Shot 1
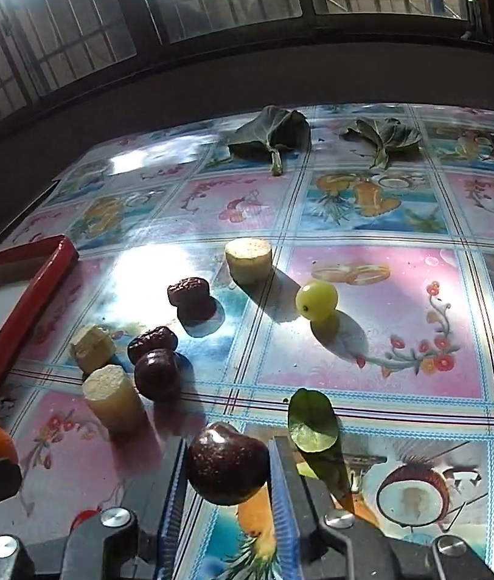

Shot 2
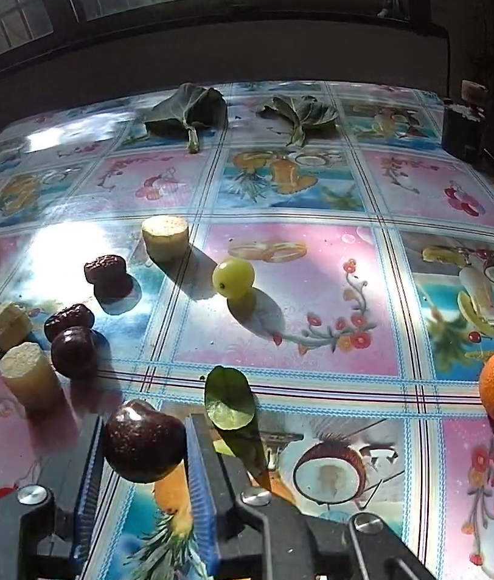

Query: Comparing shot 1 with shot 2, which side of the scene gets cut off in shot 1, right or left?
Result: right
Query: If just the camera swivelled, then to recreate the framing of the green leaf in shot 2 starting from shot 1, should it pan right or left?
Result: right
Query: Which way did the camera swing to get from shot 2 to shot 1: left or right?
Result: left
